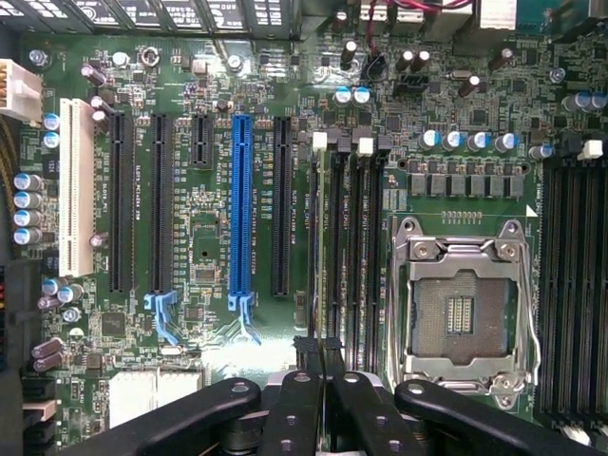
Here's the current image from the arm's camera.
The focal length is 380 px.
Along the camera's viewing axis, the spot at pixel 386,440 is 7.6 cm out.
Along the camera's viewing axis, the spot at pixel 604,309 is 20.1 cm out.
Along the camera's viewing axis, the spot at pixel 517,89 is 19.9 cm out.
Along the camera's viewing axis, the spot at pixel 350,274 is 19.7 cm out.
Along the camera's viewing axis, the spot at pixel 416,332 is 19.8 cm out.
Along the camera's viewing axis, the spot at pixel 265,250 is 19.7 cm out.
